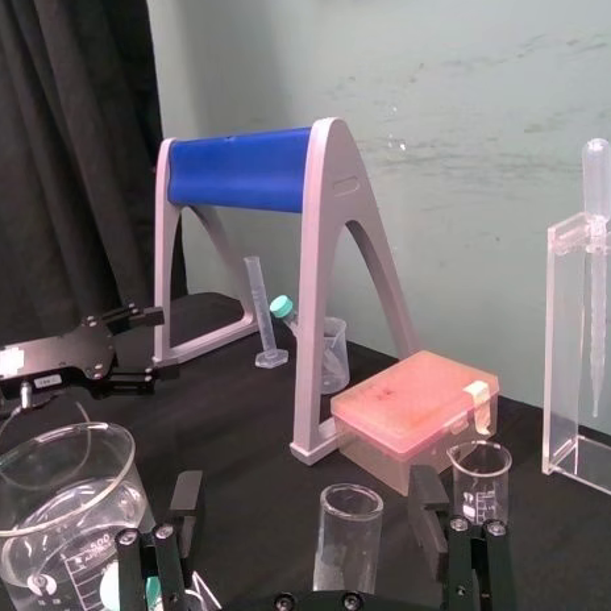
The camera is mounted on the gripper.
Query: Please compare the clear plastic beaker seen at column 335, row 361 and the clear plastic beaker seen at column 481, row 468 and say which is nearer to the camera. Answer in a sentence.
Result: The clear plastic beaker seen at column 481, row 468 is nearer.
